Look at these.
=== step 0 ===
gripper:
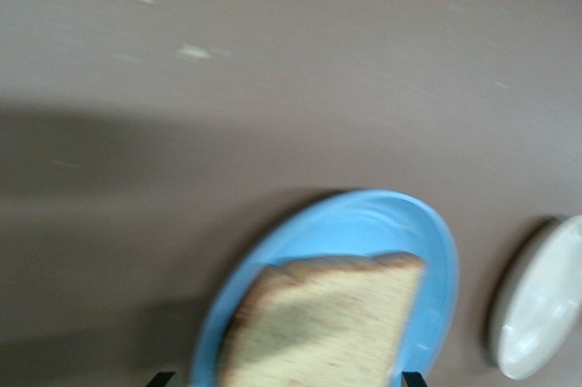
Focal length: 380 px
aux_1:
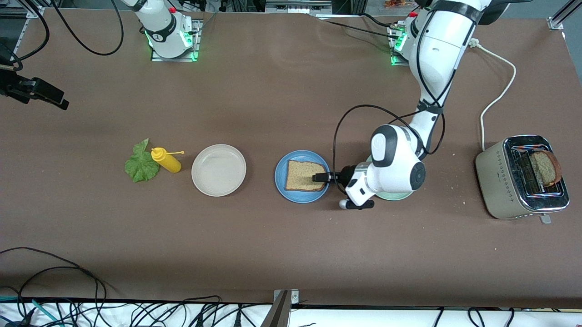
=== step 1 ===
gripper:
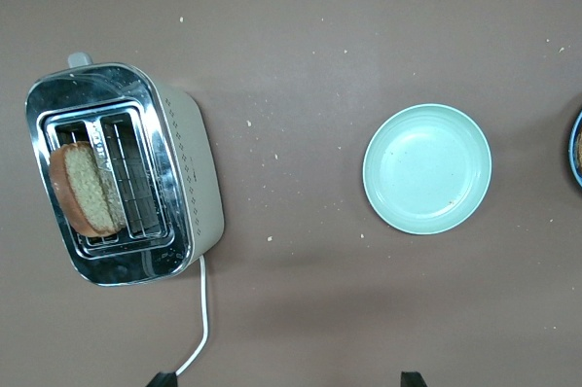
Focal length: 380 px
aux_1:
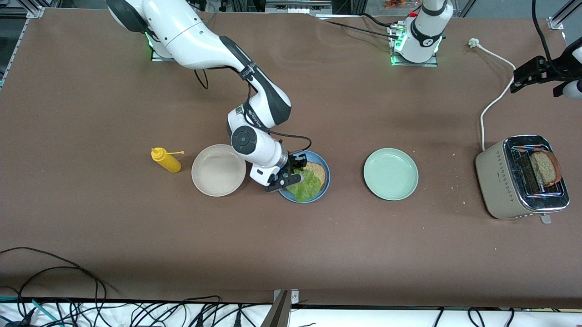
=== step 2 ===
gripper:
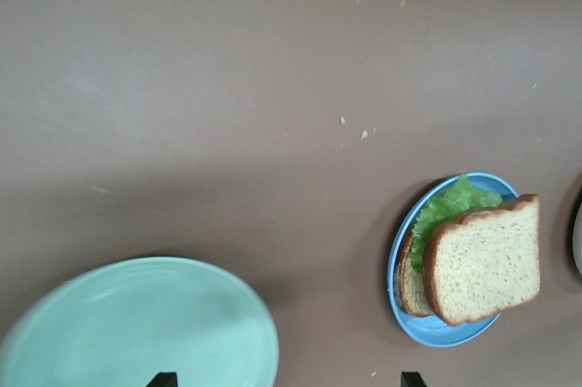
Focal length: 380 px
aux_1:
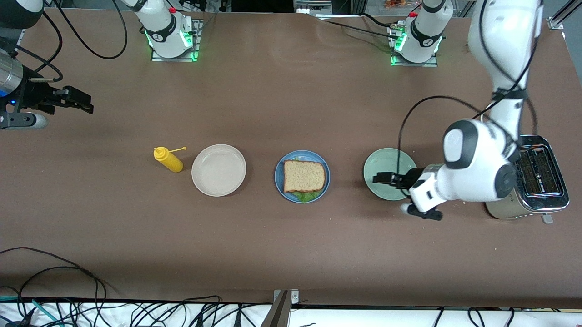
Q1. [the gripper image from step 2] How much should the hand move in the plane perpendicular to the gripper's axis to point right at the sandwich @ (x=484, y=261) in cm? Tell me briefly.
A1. Translate 17.9 cm to the right and 2.0 cm up.

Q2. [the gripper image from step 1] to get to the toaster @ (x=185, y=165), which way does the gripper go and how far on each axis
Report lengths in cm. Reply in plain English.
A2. Roughly 14.5 cm to the left, 12.2 cm up and 29.8 cm forward.

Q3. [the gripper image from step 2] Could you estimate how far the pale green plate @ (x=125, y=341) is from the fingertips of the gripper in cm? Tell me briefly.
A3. 19.2 cm in a straight line.

